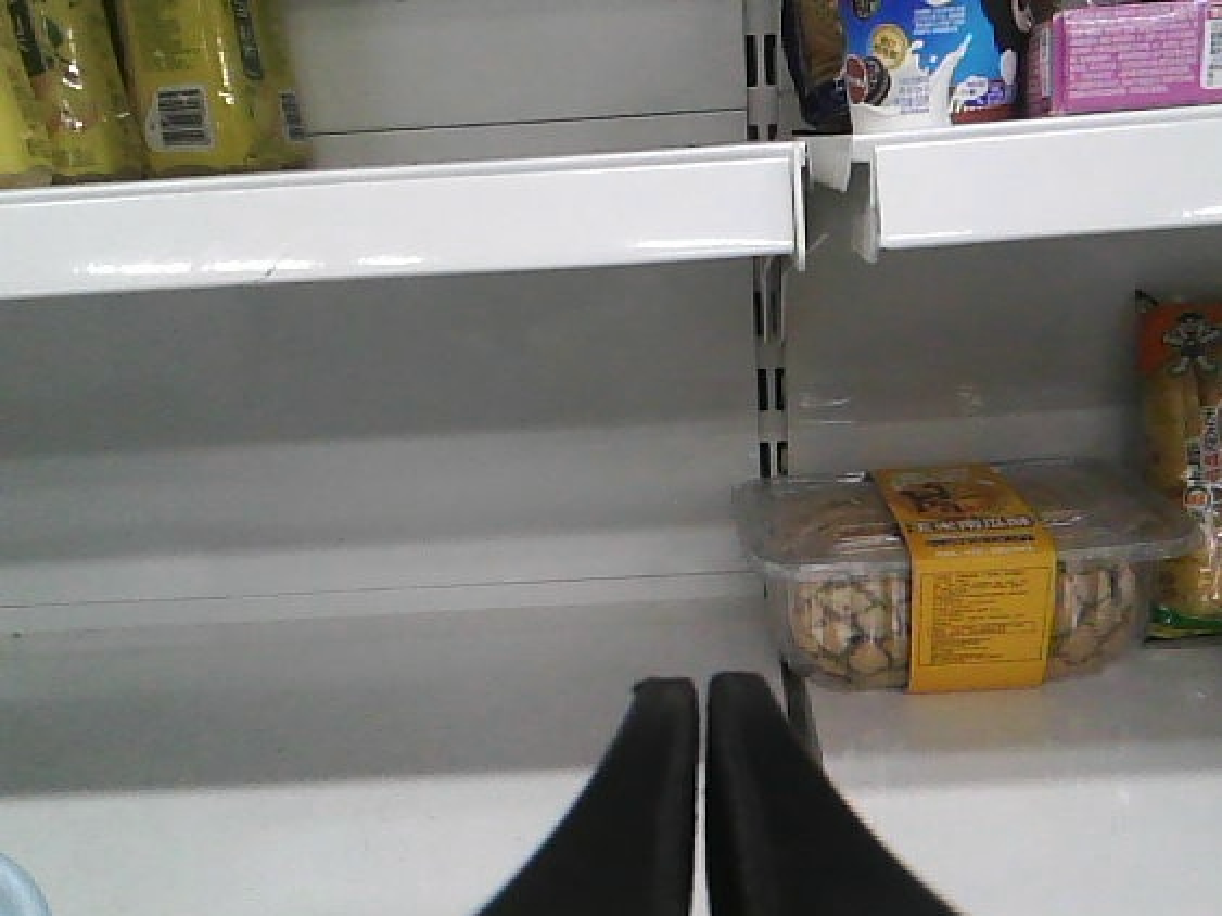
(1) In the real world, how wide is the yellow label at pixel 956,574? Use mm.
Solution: 76
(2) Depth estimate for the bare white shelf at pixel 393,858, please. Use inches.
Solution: 19.4
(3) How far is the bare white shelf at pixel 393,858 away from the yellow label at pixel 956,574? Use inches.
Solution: 12.0
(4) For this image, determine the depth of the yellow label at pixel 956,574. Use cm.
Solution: 55.1
